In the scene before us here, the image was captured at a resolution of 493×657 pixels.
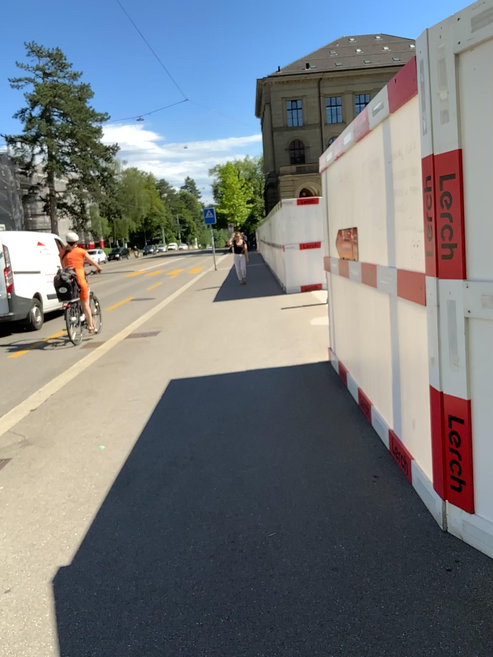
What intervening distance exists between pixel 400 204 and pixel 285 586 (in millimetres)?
1920

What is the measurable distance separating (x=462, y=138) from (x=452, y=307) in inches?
26.2

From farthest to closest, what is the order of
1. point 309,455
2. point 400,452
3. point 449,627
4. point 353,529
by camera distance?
point 309,455 > point 400,452 > point 353,529 > point 449,627

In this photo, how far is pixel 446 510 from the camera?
2.63 metres

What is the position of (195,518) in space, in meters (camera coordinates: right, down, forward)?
(-0.26, 0.97, 2.99)

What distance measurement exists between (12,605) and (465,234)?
7.71 feet

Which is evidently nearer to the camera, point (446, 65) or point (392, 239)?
point (446, 65)

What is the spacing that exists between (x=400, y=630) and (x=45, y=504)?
6.92ft

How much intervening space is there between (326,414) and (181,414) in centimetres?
118

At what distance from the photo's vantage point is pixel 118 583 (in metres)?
2.45

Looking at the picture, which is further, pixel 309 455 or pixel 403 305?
pixel 309 455

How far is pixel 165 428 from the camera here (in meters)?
4.48

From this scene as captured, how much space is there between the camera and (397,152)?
10.0 feet

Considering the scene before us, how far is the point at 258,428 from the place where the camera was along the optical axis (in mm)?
4294

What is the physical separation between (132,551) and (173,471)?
91 centimetres

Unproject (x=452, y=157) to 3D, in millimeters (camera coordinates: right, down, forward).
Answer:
(805, -668, 2297)

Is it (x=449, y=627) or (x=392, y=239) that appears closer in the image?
(x=449, y=627)

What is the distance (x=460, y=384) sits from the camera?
243 centimetres

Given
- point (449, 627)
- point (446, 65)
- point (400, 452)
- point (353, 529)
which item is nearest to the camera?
point (449, 627)

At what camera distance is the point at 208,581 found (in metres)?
2.41

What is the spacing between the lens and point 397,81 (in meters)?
2.88

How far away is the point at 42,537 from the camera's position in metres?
2.93

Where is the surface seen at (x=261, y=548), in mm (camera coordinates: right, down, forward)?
(65, 985, 2623)
